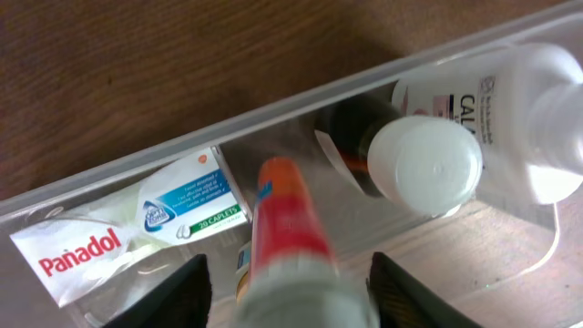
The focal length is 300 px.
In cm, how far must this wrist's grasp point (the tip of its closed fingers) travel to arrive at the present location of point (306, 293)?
3.1

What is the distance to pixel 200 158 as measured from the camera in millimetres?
163

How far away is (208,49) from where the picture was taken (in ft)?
0.60

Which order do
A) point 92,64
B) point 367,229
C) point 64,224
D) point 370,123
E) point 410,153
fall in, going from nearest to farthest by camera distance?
point 410,153
point 370,123
point 64,224
point 92,64
point 367,229

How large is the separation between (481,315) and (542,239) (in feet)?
0.26

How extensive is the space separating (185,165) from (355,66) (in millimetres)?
124

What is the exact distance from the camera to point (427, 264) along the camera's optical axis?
9.04 inches

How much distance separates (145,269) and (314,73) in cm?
17.9

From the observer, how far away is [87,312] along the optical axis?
0.21 metres

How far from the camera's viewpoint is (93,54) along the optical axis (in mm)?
179

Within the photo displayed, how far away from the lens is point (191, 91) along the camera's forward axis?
0.617 ft

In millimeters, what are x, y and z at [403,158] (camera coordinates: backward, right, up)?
(-91, 34, 2)

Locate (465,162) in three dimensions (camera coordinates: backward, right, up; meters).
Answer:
(-0.087, 0.051, 0.001)

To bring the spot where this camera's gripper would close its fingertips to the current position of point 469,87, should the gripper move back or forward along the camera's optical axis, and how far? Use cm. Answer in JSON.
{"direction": "forward", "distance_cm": 2.5}

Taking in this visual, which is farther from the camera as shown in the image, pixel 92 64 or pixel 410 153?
pixel 92 64

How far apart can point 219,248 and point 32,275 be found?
0.427 feet

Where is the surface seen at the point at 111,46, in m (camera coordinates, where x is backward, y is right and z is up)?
(-0.179, -0.110, 0.072)

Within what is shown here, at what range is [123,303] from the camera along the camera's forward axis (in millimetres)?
213

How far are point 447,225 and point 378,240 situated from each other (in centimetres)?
5.5

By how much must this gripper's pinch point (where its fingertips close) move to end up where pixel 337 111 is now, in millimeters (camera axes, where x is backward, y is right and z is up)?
(-49, 23, 60)

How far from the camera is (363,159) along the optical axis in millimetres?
113

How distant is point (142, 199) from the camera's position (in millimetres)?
161

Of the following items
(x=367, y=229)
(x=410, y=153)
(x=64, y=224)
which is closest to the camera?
(x=410, y=153)

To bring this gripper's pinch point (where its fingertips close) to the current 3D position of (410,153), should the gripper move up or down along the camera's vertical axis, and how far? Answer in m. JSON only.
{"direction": "up", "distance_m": 0.037}

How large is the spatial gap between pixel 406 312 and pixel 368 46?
0.555ft

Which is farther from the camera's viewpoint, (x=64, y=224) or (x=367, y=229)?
(x=367, y=229)

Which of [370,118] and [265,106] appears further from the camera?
[265,106]
